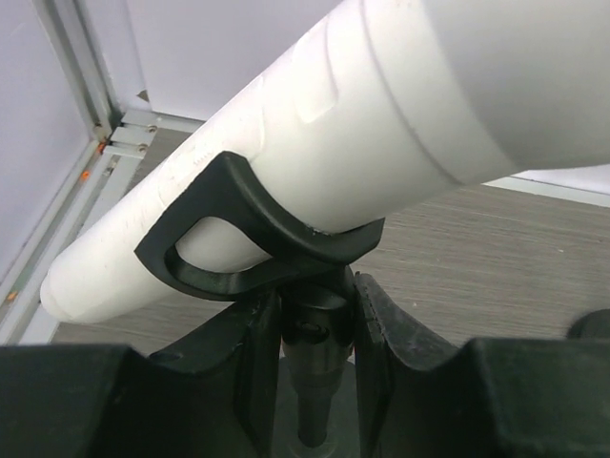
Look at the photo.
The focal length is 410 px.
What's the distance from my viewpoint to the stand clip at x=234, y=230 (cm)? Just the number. 7.7
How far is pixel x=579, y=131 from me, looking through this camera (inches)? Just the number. 1.8
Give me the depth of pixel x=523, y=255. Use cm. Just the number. 38.5
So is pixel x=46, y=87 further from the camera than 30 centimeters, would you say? yes
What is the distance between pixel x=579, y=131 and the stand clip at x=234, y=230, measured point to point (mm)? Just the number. 56
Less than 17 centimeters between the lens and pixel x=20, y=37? no
